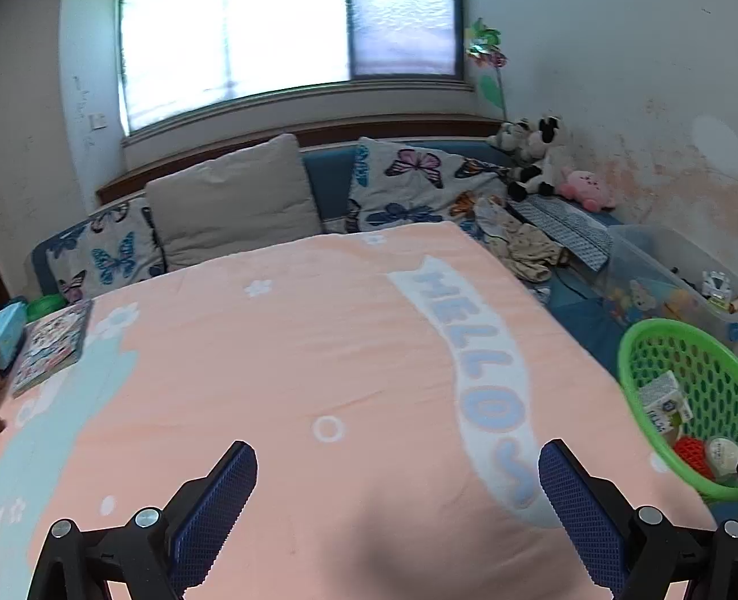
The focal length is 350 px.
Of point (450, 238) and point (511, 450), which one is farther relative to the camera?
point (450, 238)

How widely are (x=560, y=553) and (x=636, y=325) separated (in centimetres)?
30.6

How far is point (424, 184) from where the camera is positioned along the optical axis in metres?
1.202

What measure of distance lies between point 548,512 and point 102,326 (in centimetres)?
64.7

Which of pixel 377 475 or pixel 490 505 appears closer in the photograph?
pixel 490 505

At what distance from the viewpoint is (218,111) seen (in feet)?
5.287

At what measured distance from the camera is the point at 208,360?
37.1 cm

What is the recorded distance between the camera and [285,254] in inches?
22.46

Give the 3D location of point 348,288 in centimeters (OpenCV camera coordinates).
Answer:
(-2.7, -1.5, 46.9)

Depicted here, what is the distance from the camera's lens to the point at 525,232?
1.093 metres

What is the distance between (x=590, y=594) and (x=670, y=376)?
30.3 cm

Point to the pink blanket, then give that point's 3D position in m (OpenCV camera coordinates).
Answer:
(294, 391), at (-0.072, 0.086, 0.323)

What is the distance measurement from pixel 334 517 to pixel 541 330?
11.66 inches

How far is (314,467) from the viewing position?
0.822 ft

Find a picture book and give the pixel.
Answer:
[51, 339]

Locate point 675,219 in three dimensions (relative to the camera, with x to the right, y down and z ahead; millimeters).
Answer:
(934, -293, 762)

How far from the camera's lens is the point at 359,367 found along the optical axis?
0.343m

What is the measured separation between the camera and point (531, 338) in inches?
14.03

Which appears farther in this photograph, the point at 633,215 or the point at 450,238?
the point at 633,215
